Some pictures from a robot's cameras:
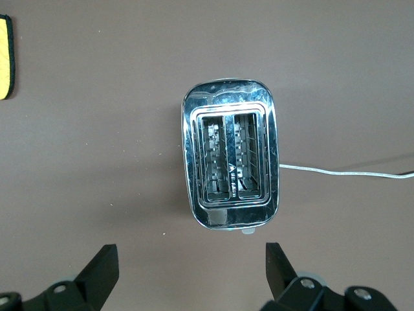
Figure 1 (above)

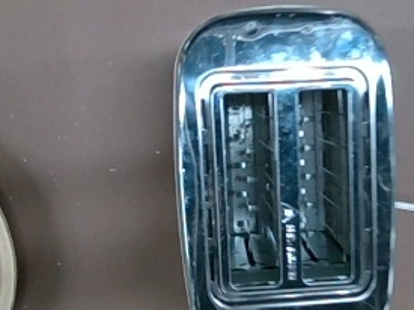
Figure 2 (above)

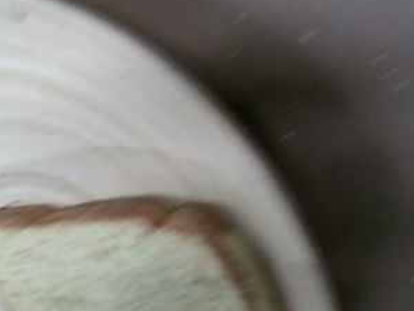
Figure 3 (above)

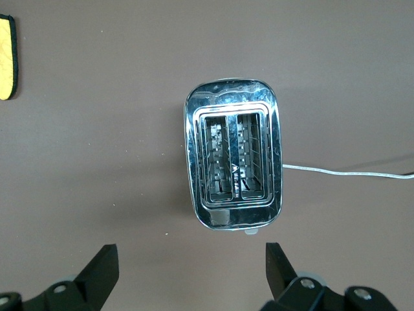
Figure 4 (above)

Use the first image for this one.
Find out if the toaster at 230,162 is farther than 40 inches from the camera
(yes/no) No
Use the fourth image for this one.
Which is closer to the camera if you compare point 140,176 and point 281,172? Point 281,172
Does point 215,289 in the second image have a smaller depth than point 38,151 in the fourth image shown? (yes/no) Yes
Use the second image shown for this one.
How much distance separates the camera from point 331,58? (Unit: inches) About 15.7 inches
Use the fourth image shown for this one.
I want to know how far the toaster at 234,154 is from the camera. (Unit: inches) About 16.3 inches
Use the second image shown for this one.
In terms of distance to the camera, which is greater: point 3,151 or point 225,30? Point 3,151
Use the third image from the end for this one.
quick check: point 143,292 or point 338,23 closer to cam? Point 338,23
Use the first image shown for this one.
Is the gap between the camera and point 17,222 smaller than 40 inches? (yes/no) Yes
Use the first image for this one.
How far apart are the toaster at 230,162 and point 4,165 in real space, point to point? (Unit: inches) About 21.8 inches
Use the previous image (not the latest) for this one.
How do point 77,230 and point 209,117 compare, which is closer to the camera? Point 209,117
